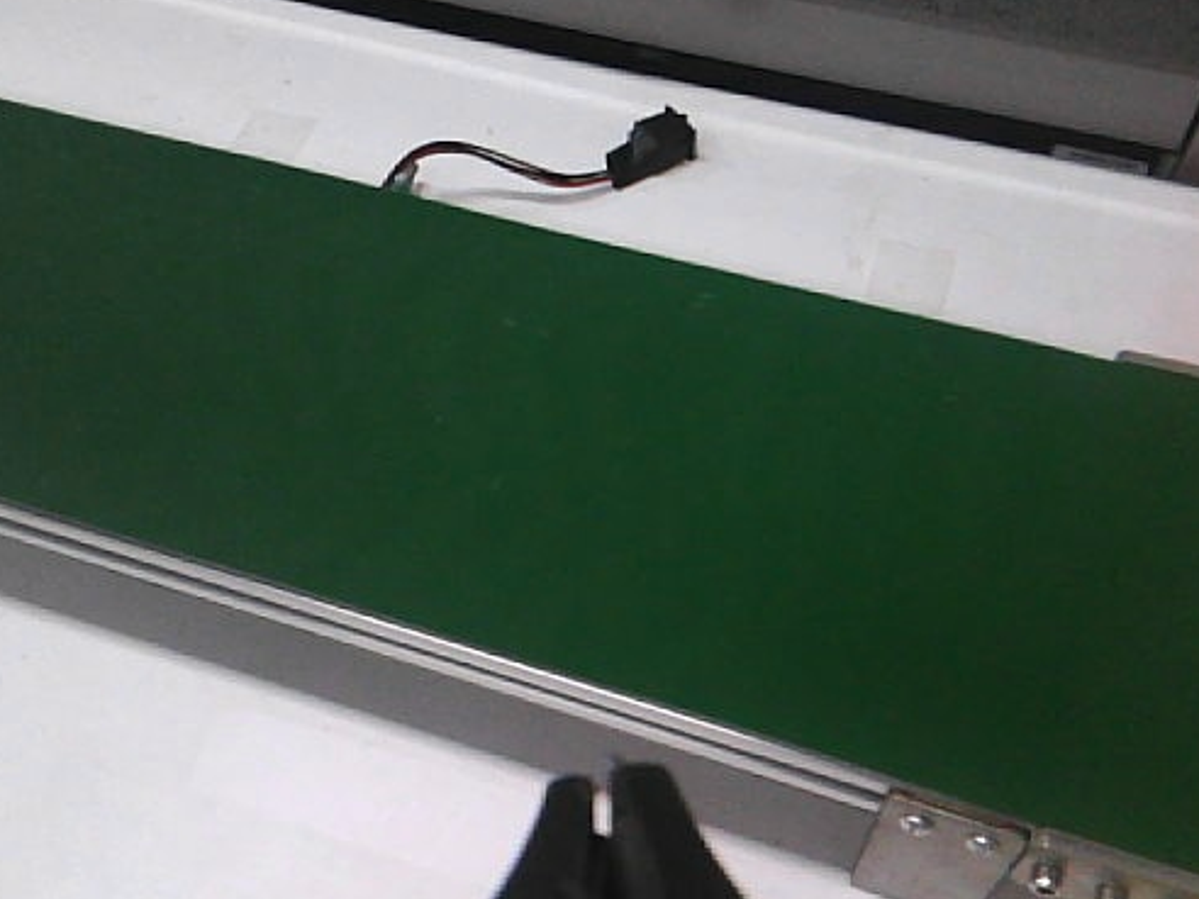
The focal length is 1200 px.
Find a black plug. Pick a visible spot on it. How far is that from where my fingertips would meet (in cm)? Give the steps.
Where the fingertips would meet: pixel (629, 869), depth ~ 11.7 cm
Black plug: pixel (659, 142), depth ~ 50.1 cm
Ahead = object depth - fingertip depth = 50.1 - 11.7 = 38.4 cm
Right of the fingertips ~ 2.2 cm
Down from the fingertips ~ -19.7 cm
Straight-line distance = sqrt(ahead**2 + right**2 + down**2) = sqrt(38.4**2 + 2.2**2 + (-19.7)**2) = 43.2 cm
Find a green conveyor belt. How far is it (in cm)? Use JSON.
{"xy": [1049, 585], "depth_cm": 31.5}
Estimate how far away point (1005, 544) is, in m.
0.322
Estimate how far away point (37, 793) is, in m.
0.365
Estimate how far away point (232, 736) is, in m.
0.373
